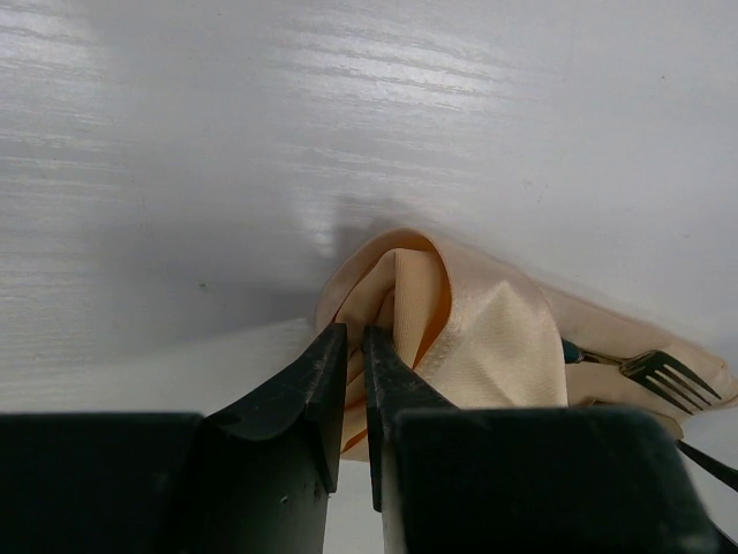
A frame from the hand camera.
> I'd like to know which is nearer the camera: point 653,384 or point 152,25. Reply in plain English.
That's point 152,25.
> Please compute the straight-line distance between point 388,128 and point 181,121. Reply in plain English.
The distance is about 59 mm.
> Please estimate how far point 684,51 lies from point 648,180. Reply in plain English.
Approximately 49 mm.
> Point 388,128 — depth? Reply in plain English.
Roughly 139 mm.
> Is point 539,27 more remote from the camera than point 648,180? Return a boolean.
False
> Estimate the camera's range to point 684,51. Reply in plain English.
168 mm or so.
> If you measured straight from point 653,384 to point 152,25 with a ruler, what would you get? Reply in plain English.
My estimate is 264 mm.
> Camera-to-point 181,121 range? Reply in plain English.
Close to 118 mm.
